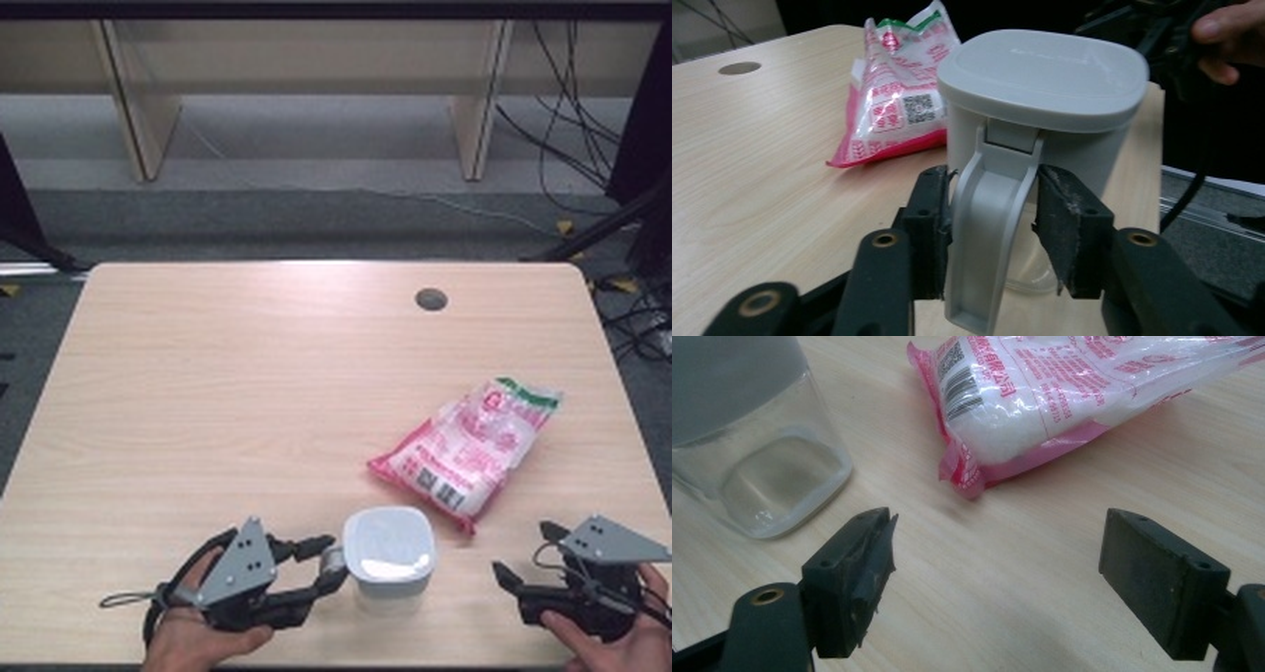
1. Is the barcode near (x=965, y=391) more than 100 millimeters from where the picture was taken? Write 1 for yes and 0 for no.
1
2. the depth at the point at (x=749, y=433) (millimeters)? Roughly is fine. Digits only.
216
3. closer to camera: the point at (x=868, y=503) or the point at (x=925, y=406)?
point at (x=868, y=503)
